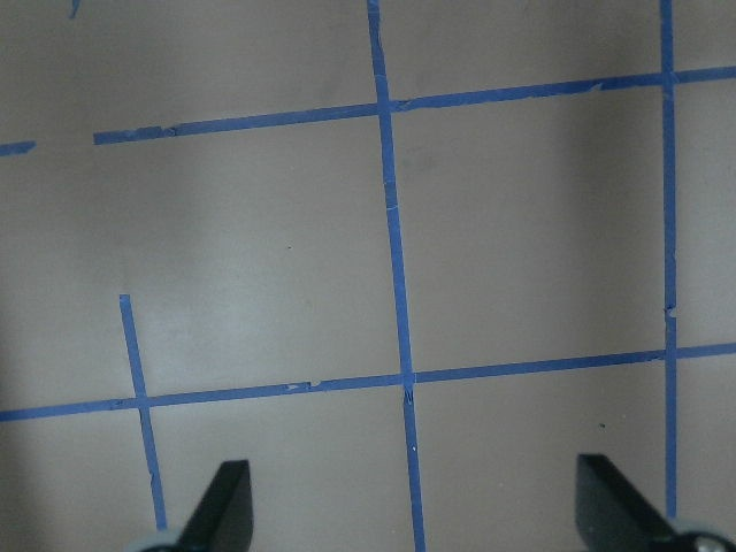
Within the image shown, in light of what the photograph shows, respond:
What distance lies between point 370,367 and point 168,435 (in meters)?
0.202

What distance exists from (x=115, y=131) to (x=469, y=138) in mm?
302

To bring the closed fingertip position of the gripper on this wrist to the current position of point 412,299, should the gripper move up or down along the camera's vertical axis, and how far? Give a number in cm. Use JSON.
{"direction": "up", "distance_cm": 3.7}

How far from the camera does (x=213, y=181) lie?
46.3 cm

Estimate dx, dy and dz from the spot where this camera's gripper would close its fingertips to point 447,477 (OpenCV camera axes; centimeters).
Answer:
(6.1, 13.3, 34.5)

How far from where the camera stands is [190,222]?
469 millimetres

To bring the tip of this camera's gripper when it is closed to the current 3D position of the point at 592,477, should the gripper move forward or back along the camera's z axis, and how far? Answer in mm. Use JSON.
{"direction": "back", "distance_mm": 26}

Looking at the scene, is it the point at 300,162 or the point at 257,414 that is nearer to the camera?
the point at 300,162

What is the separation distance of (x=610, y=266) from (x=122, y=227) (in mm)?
430

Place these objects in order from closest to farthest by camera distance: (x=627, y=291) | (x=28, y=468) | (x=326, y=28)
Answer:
(x=326, y=28) → (x=627, y=291) → (x=28, y=468)

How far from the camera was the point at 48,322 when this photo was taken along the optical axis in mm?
486

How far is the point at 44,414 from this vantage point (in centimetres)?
50.1

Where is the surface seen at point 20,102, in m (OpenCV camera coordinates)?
(-0.299, -0.148, 0.454)

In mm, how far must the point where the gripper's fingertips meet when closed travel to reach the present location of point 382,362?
328

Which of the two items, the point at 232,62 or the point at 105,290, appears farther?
the point at 105,290

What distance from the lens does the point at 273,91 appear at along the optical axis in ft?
1.476

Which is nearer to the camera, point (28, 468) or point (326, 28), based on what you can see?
point (326, 28)

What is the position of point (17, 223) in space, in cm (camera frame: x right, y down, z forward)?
(-31.2, -4.6, 47.1)

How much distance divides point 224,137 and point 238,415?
0.252m

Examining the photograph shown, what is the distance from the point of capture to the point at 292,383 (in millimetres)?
492

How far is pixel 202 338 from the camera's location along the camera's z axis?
486 millimetres

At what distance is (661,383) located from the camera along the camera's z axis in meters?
0.487

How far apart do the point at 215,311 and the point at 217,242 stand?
0.205ft

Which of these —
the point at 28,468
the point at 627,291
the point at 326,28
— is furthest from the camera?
the point at 28,468

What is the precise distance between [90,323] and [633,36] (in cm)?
53.1

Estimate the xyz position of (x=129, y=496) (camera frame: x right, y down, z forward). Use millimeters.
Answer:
(-232, 212, 513)

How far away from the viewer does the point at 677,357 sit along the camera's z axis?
48.3 cm
